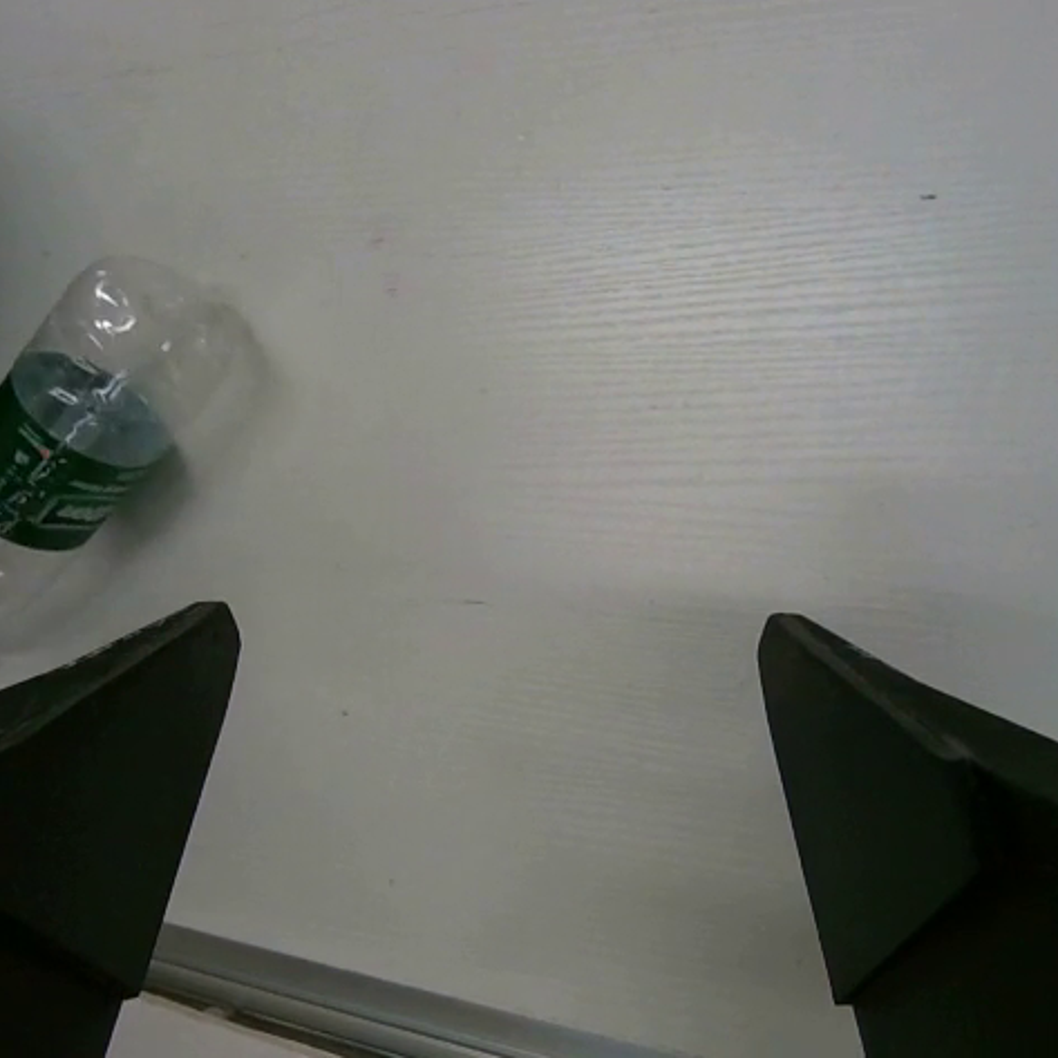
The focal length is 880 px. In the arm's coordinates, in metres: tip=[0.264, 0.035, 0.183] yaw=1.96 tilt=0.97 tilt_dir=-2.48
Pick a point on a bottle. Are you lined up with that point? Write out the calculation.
Bottle: pixel (126, 359)
Where the gripper would land if lowered vertically: (689, 595)
Gap right in the picture ~ -0.225 m
Gap up in the picture ~ 0.092 m
Picture right, in the arm's axes = (cos(yaw), sin(yaw)) = (cos(1.96), sin(1.96)) = (-0.379, 0.925)
Picture up, in the arm's axes = (-sin(yaw), cos(yaw)) = (-0.925, -0.379)
Move = gap right * picture right + gap up * picture up = -0.225 * (-0.379, 0.925) + 0.092 * (-0.925, -0.379) = (0.000, -0.243) m
Target = tip + move = (0.264, 0.035) + (0.000, -0.243) = (0.264, -0.208) m
Length of the move = sqrt(0.000**2 + (-0.243)**2) = 0.243 m
Lined up (within 0.02 m)? 0.243 >= 0.02, so no
